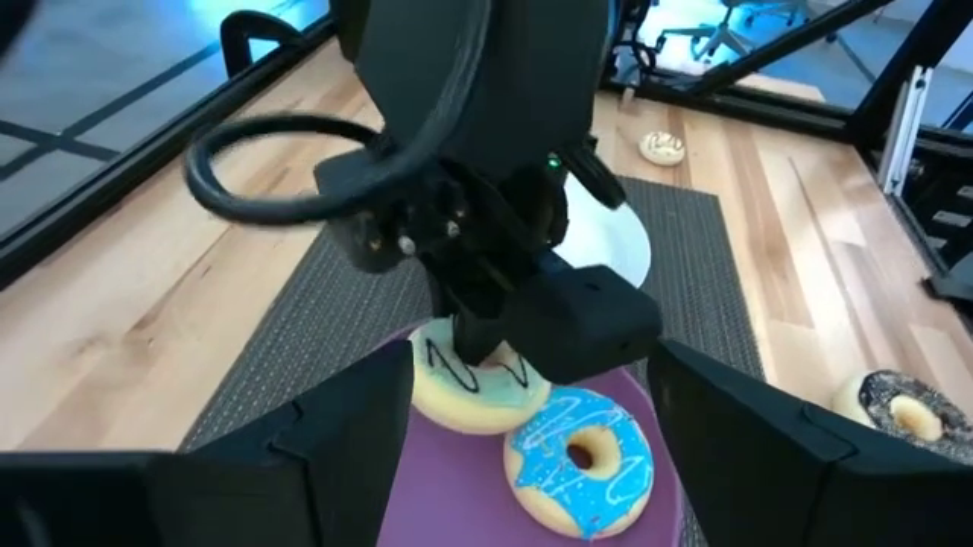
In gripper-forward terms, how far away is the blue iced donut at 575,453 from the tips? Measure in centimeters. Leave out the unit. 12.5
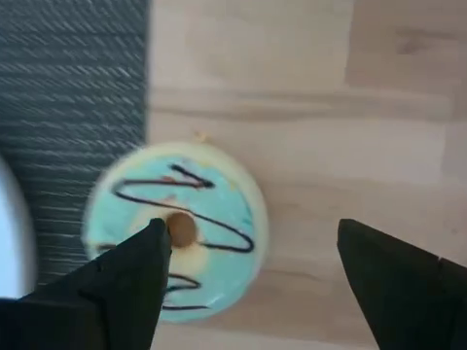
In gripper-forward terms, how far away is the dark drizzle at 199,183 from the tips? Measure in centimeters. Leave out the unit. 2.9
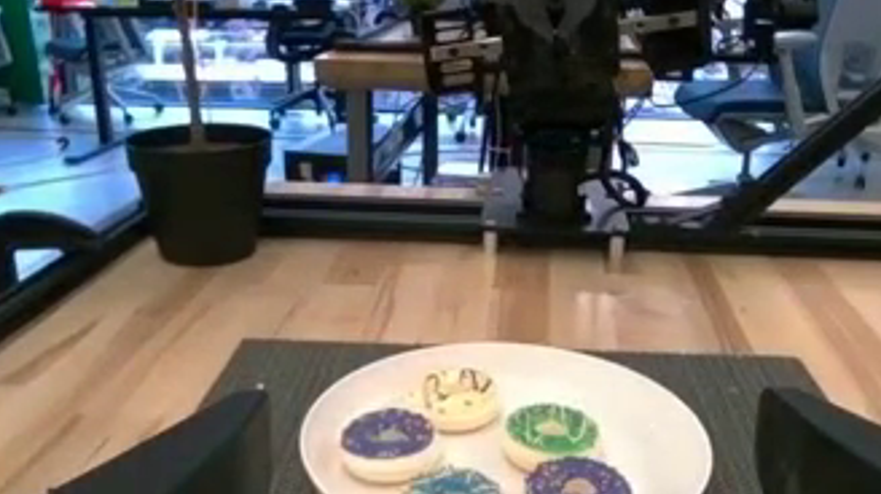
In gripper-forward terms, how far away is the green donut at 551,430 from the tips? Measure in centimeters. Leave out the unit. 27.9
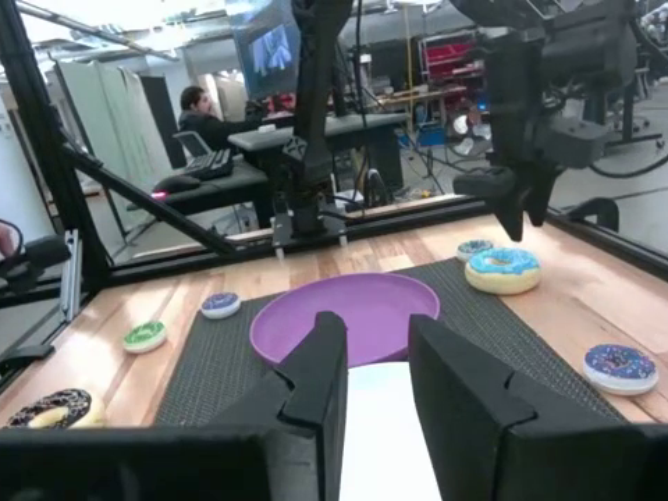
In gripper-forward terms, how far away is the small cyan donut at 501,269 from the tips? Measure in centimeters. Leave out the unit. 37.5
